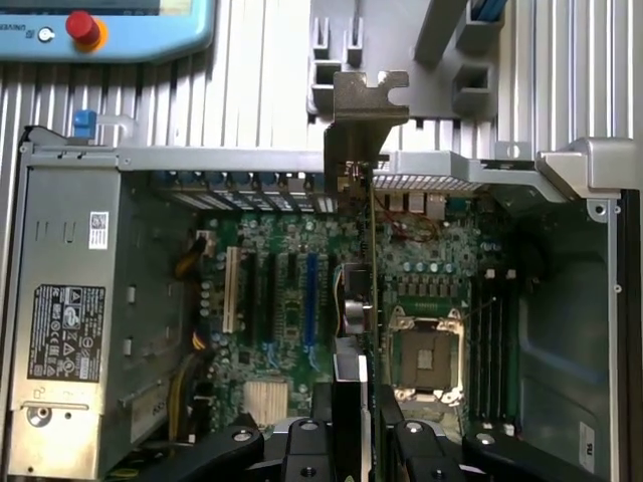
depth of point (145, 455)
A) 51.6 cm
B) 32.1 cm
B)
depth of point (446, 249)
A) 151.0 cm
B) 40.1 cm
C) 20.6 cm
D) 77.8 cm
B)
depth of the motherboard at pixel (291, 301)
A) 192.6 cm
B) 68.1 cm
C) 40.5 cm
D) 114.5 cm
C)
